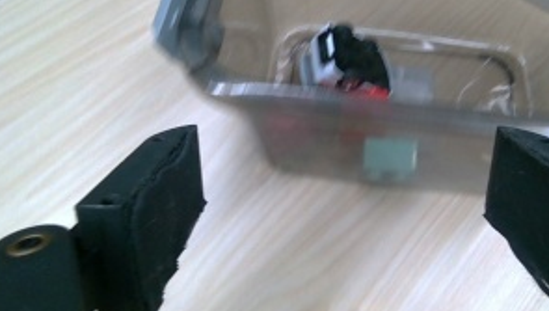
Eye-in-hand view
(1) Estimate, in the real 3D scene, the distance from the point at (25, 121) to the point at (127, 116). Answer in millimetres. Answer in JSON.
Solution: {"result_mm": 74}
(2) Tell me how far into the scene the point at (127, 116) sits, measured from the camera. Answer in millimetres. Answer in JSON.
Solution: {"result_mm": 303}
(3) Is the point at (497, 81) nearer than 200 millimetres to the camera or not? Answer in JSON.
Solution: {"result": false}
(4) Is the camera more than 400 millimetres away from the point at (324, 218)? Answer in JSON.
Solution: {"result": false}
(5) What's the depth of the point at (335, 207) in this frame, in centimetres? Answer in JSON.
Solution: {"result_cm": 26.6}
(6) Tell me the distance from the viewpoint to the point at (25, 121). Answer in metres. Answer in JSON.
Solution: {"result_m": 0.307}
